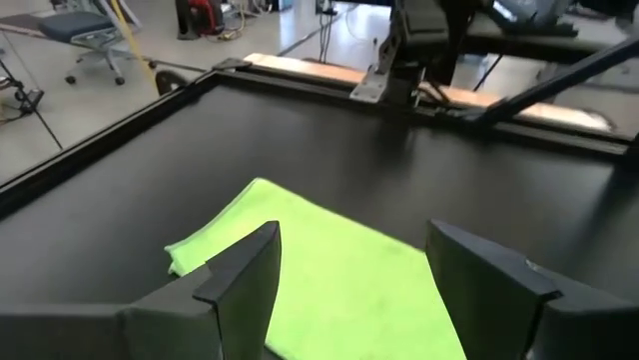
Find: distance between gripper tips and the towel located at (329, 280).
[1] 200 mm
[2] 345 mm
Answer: 1
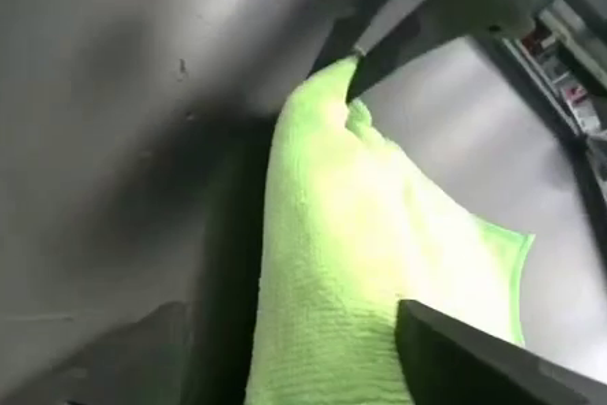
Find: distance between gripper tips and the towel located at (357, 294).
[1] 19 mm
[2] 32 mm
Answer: 1
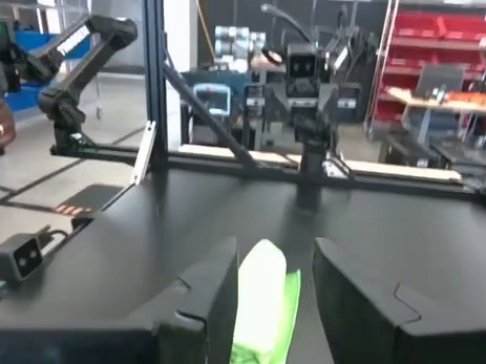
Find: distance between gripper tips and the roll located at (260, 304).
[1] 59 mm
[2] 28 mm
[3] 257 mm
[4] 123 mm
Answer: 3
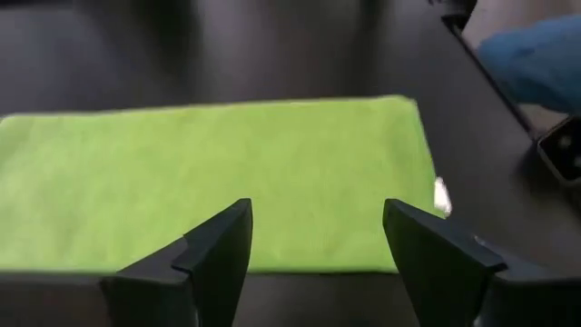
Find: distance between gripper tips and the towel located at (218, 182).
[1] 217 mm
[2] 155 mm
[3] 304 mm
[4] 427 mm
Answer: 2
